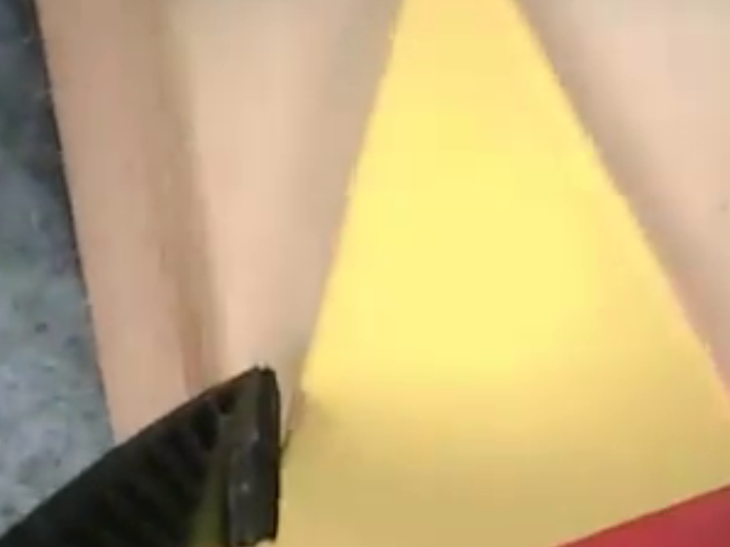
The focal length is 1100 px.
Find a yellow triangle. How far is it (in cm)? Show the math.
Location: (513, 394)
Endpoints: (333, 268), (711, 367)
Span in pixels = √((711 - 333)² + (367 - 268)²) = 391 px
True span ≈ 4.2 cm
Depth = focal length · true span / span in pixels = 1100 · 4.2 / 391 = 11.8 cm
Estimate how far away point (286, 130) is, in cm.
11.9
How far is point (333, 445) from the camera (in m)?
0.13
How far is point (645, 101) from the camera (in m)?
0.12
